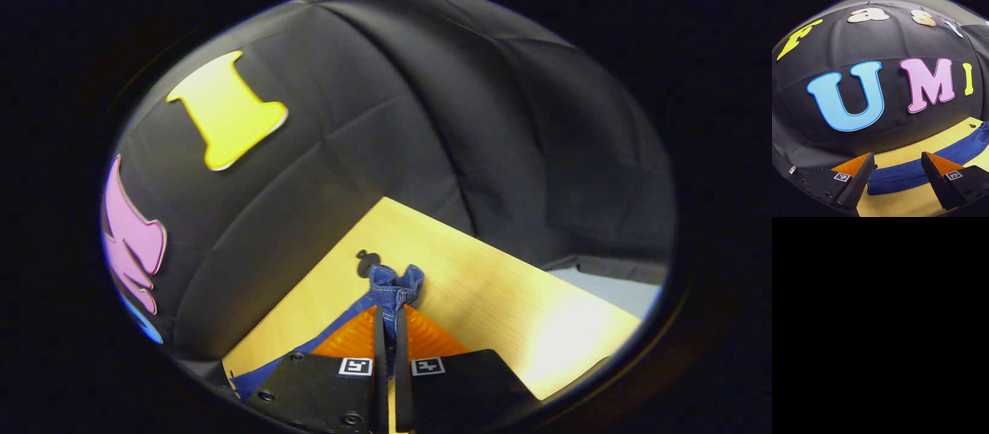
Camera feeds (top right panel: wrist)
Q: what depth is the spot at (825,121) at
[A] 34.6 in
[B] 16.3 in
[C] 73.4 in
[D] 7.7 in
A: B
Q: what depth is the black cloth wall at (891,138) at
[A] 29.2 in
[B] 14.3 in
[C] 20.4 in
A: C
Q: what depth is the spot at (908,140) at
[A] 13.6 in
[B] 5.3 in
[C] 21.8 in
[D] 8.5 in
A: C
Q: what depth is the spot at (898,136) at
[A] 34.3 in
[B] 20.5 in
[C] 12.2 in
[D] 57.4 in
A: B
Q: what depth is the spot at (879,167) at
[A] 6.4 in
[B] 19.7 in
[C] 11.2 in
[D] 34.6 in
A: B
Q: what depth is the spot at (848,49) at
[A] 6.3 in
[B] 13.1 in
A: B
